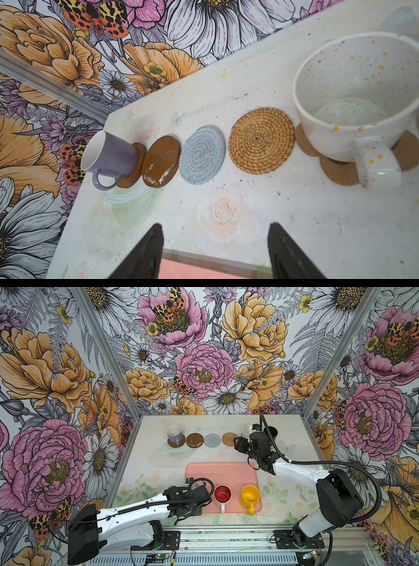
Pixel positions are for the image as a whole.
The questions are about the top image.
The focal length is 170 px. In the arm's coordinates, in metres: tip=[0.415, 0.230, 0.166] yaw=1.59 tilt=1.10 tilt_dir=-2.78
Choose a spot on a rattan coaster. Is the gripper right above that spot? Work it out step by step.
Rattan coaster: at (261, 141)
Where the gripper would land: (283, 237)
Offset right in the picture ~ -0.007 m
Offset up in the picture ~ 0.123 m
Picture right, in the arm's axes = (cos(yaw), sin(yaw)) = (cos(1.59), sin(1.59)) = (-0.019, 1.000)
Picture up, in the arm's axes = (-sin(yaw), cos(yaw)) = (-1.000, -0.019)
Move = offset right * picture right + offset up * picture up = -0.007 * (-0.019, 1.000) + 0.123 * (-1.000, -0.019) = (-0.123, -0.009) m
Goal = tip + move = (0.415, 0.230) + (-0.123, -0.009) = (0.292, 0.221) m
Distance to move = sqrt((-0.123)**2 + (-0.009)**2) = 0.123 m
Lined up (within 0.02 m)? 0.123 >= 0.02, so no
